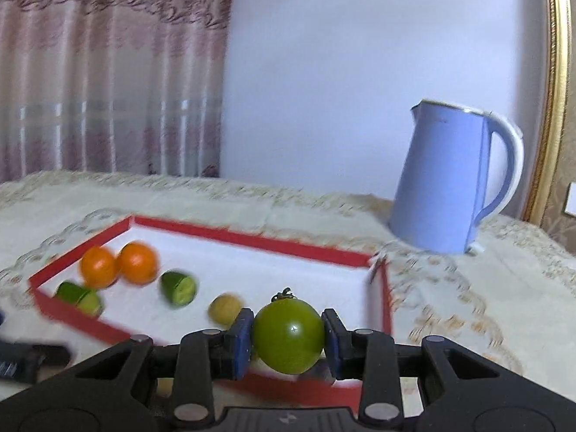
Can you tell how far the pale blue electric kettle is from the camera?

17.2 in

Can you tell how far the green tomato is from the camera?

4.7 in

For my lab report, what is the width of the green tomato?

1.2 in

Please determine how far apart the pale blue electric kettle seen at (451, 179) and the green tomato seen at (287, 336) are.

16.5 in

